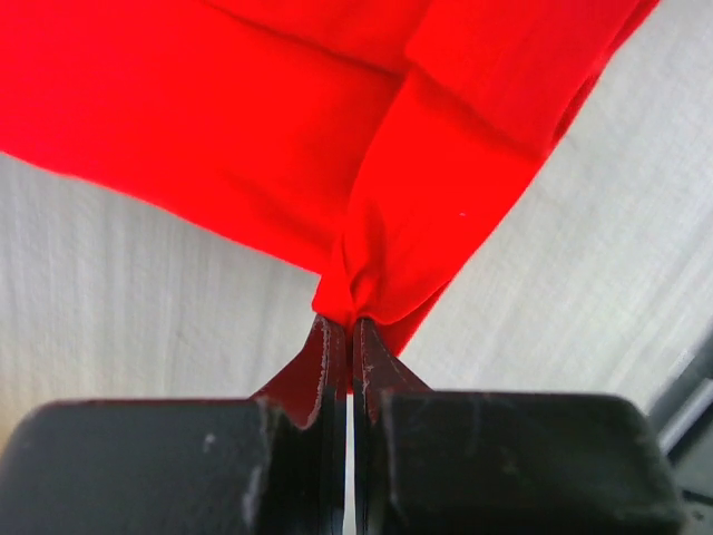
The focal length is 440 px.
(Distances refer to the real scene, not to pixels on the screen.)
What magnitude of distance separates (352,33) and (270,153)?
5.8cm

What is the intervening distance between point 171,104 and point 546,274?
0.634ft

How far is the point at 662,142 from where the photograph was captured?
190 millimetres

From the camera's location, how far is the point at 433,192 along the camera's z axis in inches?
6.13

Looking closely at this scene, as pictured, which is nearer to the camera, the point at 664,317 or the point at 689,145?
the point at 689,145

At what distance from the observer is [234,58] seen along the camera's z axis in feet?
0.584

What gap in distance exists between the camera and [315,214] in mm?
195

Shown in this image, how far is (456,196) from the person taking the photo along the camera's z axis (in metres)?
0.157

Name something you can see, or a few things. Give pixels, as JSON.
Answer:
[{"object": "red cloth", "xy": [423, 223]}]

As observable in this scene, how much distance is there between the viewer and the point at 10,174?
212 mm

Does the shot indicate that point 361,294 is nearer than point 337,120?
Yes

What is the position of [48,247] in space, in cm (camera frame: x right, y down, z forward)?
(-16.3, -1.2, 22.8)

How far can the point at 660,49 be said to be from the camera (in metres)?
0.175

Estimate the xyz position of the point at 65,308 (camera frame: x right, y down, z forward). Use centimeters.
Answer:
(-16.5, 2.2, 24.4)

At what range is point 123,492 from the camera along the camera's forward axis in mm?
30

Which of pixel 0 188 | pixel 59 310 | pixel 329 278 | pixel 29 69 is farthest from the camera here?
pixel 59 310

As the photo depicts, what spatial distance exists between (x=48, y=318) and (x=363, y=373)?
0.237 metres

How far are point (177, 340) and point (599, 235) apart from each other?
0.231 meters
